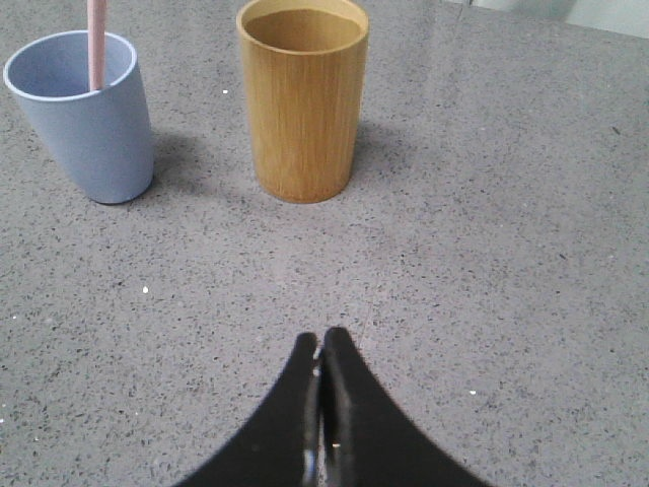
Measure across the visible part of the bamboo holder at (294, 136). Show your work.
Real size ~ 7.5 cm
Opposite edges: (247, 101), (360, 101)
Apparent size = 360 - 247 = 113 px
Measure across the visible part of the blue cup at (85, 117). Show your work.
Real size ~ 7.3 cm
Opposite edges: (44, 144), (141, 82)
Apparent size = sqrt((141 - 44)**2 + (144 - 82)**2) = 115 px
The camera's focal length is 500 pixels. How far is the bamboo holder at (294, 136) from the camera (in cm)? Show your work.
Depth = focal length * real size / apparent size = 500 * 7.5 / 113 = 33.2 cm
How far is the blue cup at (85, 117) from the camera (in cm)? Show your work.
Depth = focal length * real size / apparent size = 500 * 7.3 / 115 = 31.7 cm
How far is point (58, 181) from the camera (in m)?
0.40
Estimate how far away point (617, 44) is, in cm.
56.2
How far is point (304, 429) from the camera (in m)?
0.07
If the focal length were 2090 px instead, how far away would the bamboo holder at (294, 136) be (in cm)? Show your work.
Depth = focal length * real size / apparent size = 2090 * 7.5 / 113 = 138.7 cm
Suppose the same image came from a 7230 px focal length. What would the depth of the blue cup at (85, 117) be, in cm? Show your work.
Depth = focal length * real size / apparent size = 7230 * 7.3 / 115 = 458.9 cm
